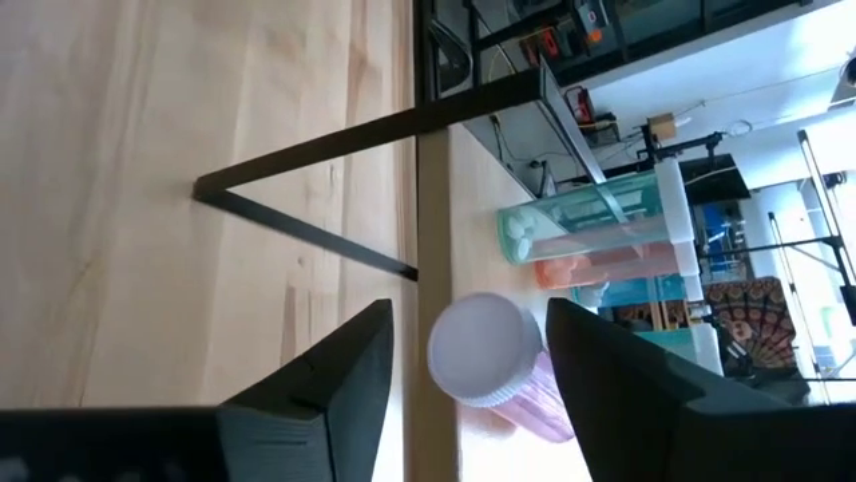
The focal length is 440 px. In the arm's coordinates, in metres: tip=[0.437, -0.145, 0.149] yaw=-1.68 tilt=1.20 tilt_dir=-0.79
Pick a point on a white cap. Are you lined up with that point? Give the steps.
White cap: at (486, 346)
Spot straight below the gripper: (479, 315)
Error right in the picture ~ 0.000 m
Error up in the picture ~ -0.008 m
Picture right, in the arm's axes = (cos(yaw), sin(yaw)) = (cos(-1.68), sin(-1.68)) = (-0.109, -0.994)
Picture up, in the arm's axes = (-sin(yaw), cos(yaw)) = (0.994, -0.109)
Move = error right * picture right + error up * picture up = 0.000 * (-0.109, -0.994) + (-0.008) * (0.994, -0.109) = (-0.008, 0.001) m
Target = tip + move = (0.437, -0.145) + (-0.008, 0.001) = (0.429, -0.144) m
Distance to move = sqrt((-0.008)**2 + 0.001**2) = 0.008 m
Lined up (within 0.02 m)? 0.008 < 0.02, so yes
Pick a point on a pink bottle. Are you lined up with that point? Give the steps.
Pink bottle: at (661, 259)
Spot straight below the gripper: (479, 315)
Error right in the picture ~ 0.079 m
Error up in the picture ~ 0.036 m
Picture right, in the arm's axes = (cos(yaw), sin(yaw)) = (cos(-1.68), sin(-1.68)) = (-0.109, -0.994)
Picture up, in the arm's axes = (-sin(yaw), cos(yaw)) = (0.994, -0.109)
Move = error right * picture right + error up * picture up = 0.079 * (-0.109, -0.994) + 0.036 * (0.994, -0.109) = (0.027, -0.082) m
Target = tip + move = (0.437, -0.145) + (0.027, -0.082) = (0.464, -0.227) m
Distance to move = sqrt(0.027**2 + (-0.082)**2) = 0.086 m
Lined up (within 0.02 m)? 0.086 >= 0.02, so no
